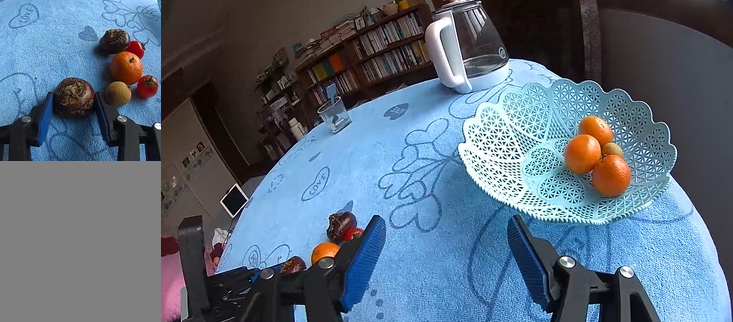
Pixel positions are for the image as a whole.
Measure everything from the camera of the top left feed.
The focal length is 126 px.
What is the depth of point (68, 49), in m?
0.17
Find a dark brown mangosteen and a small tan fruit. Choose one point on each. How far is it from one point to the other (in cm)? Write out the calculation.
Dark brown mangosteen: pixel (74, 96), depth ≈ 10.7 cm
Small tan fruit: pixel (118, 93), depth ≈ 11.3 cm
Offset across the image ≈ 4.2 cm
Depth offset = 11.3 - 10.7 = 0.6 cm
Total distance = sqrt(offset across the image^2 + depth offset^2) = sqrt(4.2^2 + 0.6^2) = 4.2 cm
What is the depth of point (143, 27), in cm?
21.9
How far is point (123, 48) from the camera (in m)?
0.15
